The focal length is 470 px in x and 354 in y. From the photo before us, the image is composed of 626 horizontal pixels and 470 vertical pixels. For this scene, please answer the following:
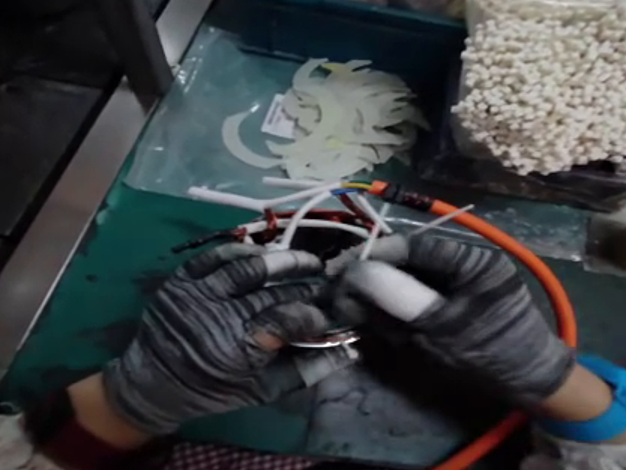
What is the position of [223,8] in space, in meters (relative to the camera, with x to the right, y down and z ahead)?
(-0.091, -0.307, 0.488)

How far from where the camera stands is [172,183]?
387mm

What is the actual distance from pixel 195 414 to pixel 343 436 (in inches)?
4.64

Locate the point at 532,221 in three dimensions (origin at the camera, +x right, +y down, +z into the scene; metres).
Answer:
(0.194, -0.015, 0.415)

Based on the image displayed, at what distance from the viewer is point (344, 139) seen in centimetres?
41.3

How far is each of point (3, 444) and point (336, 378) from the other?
20.1 cm

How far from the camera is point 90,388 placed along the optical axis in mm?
258

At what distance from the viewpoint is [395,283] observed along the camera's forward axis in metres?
0.22

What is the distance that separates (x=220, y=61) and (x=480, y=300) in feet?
1.29

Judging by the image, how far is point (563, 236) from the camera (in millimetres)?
412

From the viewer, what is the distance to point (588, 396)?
9.10 inches

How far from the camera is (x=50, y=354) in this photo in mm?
328

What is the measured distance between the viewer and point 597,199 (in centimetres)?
41.5

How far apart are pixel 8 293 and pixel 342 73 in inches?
14.85

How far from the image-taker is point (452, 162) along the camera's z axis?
0.39 metres

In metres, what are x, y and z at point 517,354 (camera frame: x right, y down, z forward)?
(0.098, 0.076, 0.223)

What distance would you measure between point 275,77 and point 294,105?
0.05 m

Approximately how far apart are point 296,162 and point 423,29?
0.19 meters
